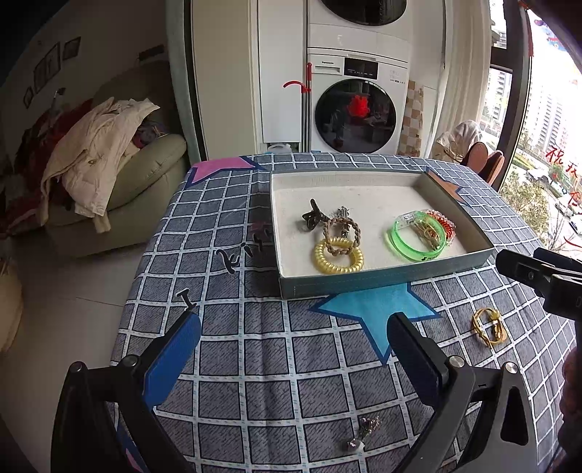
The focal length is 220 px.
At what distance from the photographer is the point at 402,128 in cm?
119.2

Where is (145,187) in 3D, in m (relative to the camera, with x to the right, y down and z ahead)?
(-0.594, -0.246, 0.735)

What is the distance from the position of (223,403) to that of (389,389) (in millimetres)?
139

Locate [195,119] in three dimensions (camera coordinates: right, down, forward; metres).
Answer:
(-0.472, -0.623, 0.877)

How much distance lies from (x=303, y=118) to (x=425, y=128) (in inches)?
35.82

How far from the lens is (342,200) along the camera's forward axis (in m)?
0.337

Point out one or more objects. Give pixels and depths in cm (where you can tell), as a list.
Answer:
- green bangle (415,251)
- braided brown tie (342,233)
- shallow grey-green box (382,282): 21.8 cm
- washing machine (358,109): 107.9 cm
- yellow coil tie (339,257)
- blue star (378,309): 20.8 cm

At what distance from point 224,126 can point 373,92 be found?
2.792ft

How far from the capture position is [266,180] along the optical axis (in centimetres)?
38.9

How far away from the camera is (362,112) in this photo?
1.093m

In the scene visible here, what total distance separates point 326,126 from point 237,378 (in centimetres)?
132.1

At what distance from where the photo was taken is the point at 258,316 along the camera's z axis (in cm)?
20.5

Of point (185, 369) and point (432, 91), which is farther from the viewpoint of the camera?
point (432, 91)

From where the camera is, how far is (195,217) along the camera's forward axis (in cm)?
32.2

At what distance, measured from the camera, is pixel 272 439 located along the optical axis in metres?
0.125

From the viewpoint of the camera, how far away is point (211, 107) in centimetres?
83.5

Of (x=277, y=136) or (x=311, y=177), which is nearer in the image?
(x=311, y=177)

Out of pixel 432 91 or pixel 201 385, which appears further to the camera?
pixel 432 91
